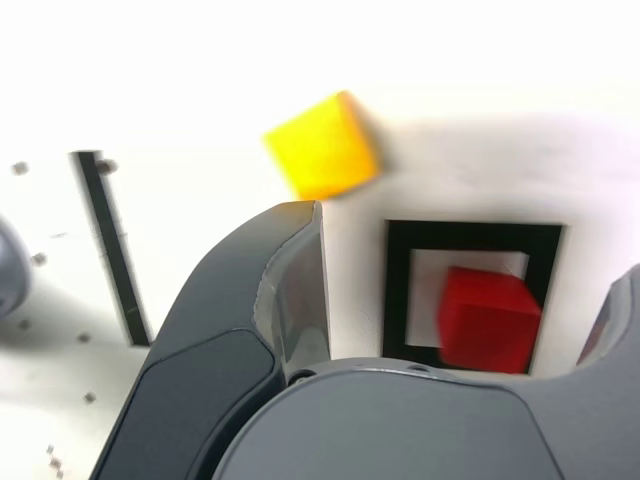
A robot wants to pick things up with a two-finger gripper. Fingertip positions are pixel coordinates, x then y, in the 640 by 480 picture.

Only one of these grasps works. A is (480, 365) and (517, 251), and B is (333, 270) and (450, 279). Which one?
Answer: A

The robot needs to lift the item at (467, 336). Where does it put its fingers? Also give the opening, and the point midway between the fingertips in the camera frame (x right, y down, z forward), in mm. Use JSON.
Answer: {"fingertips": [[404, 301], [552, 318]], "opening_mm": 84, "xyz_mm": [94, 41, 227]}

